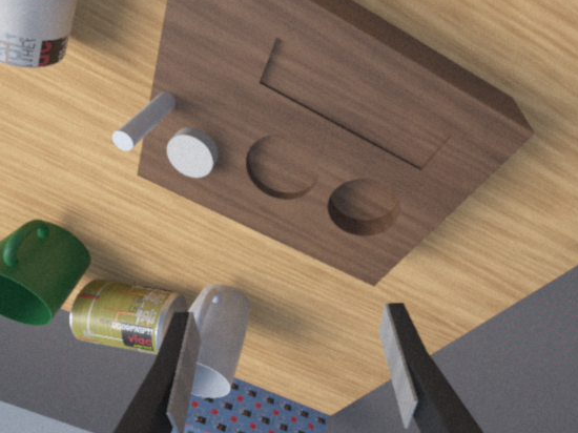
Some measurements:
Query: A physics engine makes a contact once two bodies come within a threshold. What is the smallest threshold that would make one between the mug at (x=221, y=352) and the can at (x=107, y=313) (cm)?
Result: 1.3
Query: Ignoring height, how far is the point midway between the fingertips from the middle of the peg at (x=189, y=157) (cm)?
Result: 9.0
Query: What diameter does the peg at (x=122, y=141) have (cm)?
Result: 1.1
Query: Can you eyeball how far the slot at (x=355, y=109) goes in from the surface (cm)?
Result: 0.4
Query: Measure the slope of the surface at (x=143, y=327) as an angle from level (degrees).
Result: 44
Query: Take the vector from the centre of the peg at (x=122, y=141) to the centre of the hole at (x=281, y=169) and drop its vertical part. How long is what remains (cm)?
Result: 8.3
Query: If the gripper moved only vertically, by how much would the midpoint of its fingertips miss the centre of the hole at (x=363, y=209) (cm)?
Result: 5.0
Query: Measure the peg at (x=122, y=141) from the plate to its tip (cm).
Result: 5.3
